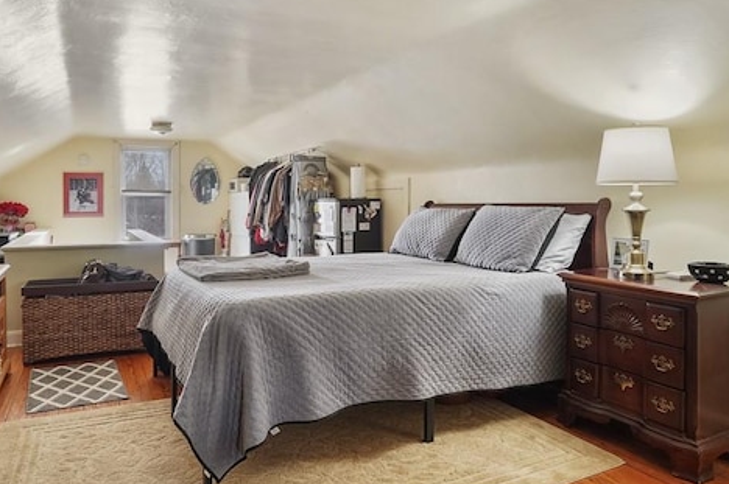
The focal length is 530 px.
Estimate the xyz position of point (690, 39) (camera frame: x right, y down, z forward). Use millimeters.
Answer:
(1324, -831, 2218)

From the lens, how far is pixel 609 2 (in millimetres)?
2170

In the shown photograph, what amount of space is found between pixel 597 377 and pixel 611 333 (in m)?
0.23

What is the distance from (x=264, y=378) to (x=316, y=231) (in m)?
3.36

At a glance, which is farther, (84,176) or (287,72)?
(84,176)

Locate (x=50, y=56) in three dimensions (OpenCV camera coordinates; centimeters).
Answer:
(-182, -107, 285)

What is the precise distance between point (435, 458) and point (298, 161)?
378 cm

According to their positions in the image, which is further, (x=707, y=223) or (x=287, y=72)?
(x=287, y=72)

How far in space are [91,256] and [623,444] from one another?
3.66m

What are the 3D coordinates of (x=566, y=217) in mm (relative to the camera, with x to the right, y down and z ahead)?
(1193, -156, 3252)

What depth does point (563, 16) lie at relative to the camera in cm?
235

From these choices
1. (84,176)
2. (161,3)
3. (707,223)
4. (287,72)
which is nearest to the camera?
(161,3)

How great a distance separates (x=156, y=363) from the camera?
3.19m

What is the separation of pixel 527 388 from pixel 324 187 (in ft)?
10.0

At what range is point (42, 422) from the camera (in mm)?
2539

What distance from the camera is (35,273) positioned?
3778mm

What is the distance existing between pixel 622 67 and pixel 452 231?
1453mm

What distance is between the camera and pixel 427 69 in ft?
10.5

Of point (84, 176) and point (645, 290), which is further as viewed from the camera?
point (84, 176)

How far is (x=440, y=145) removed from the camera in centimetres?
412

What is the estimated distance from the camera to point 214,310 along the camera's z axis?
2050mm

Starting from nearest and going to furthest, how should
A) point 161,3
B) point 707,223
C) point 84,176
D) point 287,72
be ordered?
point 161,3
point 707,223
point 287,72
point 84,176

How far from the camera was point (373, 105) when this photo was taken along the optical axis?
398cm
